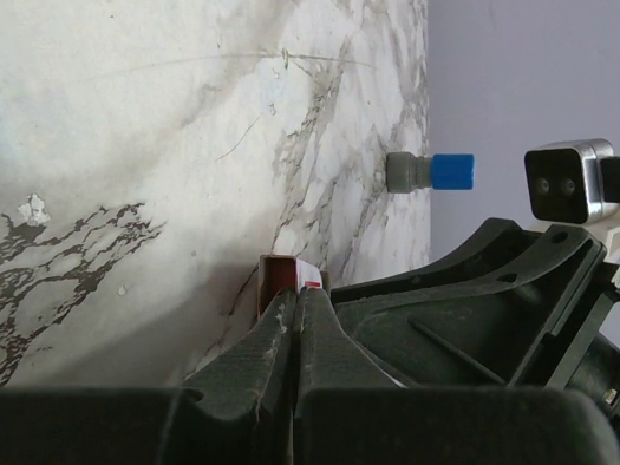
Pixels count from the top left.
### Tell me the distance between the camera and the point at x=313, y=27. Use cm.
Around 23.2 centimetres.

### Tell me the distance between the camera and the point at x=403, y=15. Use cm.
Around 44.4 centimetres.

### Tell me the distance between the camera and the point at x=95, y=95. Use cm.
Around 10.8 centimetres.

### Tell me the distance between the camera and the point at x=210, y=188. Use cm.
Around 15.2 centimetres.

